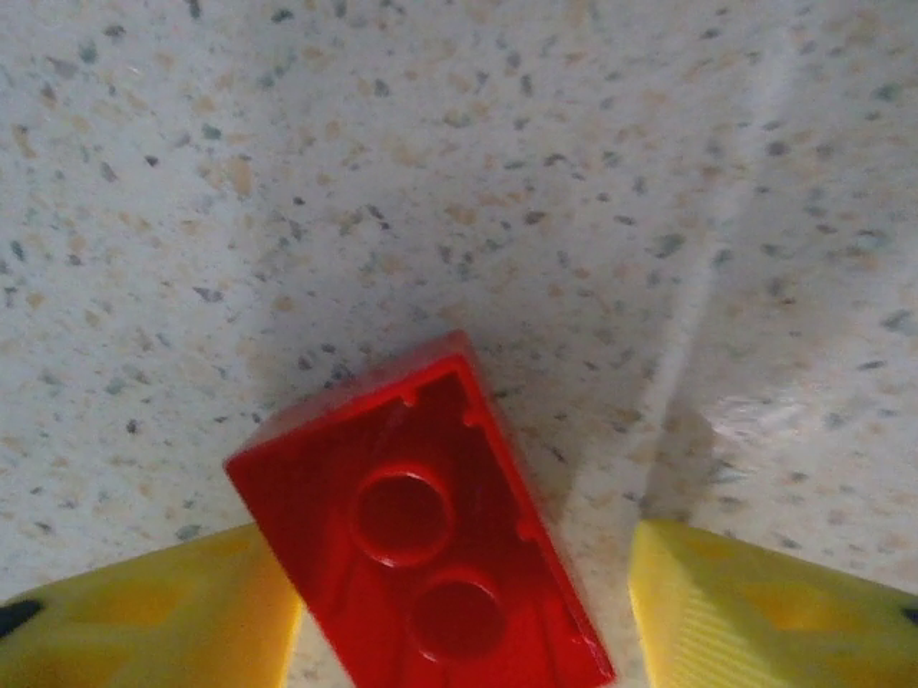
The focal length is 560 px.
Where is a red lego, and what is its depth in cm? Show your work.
Pixel: (383, 490)
Opposite edges: (307, 606), (534, 506)
Size in the image = √((534 - 307)² + (606 - 506)²) = 248 px
Physical size ≈ 3.1 cm
Depth = focal length · physical size / size in the image = 560 · 3.1 / 248 = 7.0 cm
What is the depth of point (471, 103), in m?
0.080
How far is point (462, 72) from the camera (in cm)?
8.0
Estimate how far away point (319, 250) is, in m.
0.085
